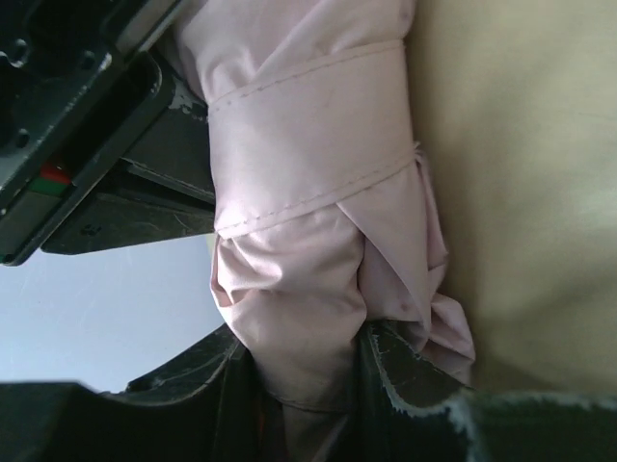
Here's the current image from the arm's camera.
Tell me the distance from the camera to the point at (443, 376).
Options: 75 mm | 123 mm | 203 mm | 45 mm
75 mm

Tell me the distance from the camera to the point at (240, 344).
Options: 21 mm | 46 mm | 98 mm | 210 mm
98 mm

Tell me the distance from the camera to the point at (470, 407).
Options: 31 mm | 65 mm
31 mm

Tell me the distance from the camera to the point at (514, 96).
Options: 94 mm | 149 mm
94 mm

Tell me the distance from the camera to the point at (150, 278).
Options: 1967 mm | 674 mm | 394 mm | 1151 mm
674 mm

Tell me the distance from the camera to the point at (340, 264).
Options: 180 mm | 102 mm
102 mm

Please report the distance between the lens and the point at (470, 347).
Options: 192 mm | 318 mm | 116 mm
116 mm

